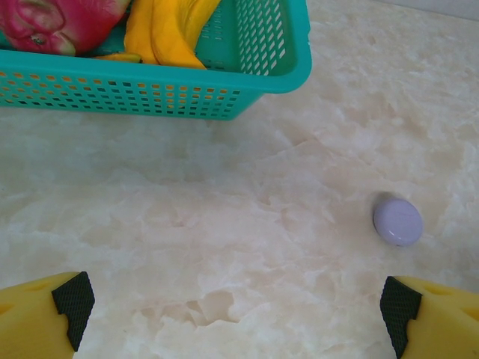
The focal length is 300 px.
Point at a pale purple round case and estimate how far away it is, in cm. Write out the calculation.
Position in the image: (398, 221)
Opposite edges: (383, 239), (410, 203)
Size in the image = sqrt((410 - 383)**2 + (239 - 203)**2) = 45 px
True size ~ 4.8 cm
Depth = focal length * true size / size in the image = 300 * 4.8 / 45 = 32.0 cm
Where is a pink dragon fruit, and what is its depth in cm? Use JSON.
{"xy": [63, 22], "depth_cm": 23.3}
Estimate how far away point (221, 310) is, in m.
0.249
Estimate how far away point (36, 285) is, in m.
0.082
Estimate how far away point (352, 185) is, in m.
0.319
